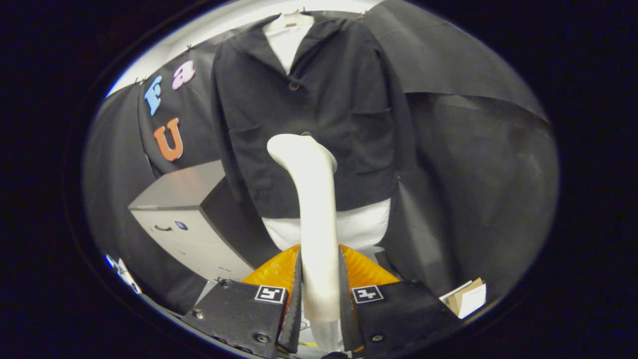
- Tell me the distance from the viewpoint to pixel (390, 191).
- 37.5 centimeters
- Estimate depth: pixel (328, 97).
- 28.1 centimeters
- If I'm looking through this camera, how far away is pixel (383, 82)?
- 28.2 centimeters
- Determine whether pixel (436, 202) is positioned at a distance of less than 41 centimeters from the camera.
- No
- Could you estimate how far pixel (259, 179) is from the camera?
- 34.3 centimeters
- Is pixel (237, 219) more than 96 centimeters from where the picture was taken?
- No
